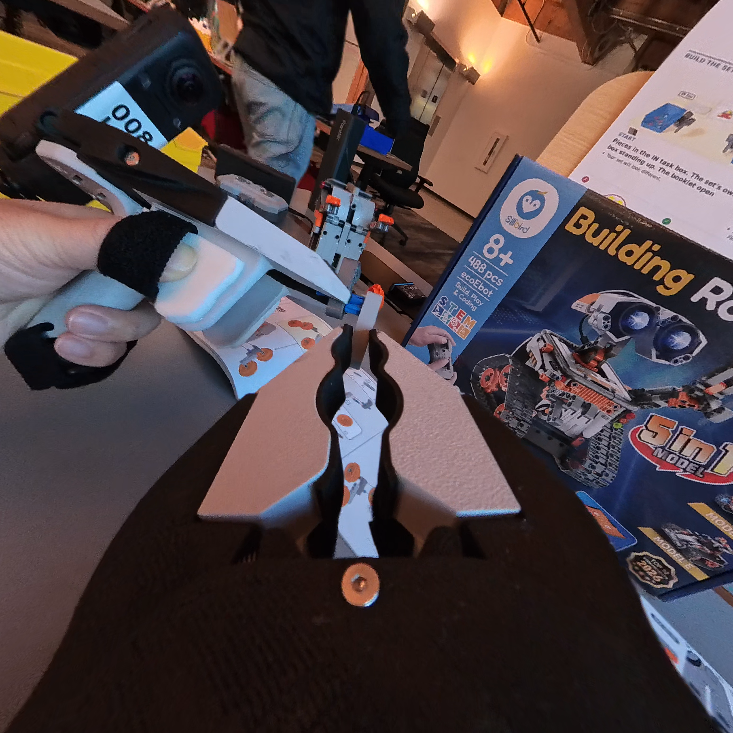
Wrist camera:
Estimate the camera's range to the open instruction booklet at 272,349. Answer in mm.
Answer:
Roughly 279 millimetres.
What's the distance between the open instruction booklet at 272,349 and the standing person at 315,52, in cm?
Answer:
Close to 122.4 centimetres.
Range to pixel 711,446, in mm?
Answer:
That's 229 millimetres.
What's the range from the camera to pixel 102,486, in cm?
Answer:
Pixel 102,486 sits about 17.4 centimetres away.
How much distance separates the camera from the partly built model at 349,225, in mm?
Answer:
About 393 millimetres from the camera.
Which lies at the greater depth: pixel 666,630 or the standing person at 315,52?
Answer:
The standing person at 315,52 is more distant.
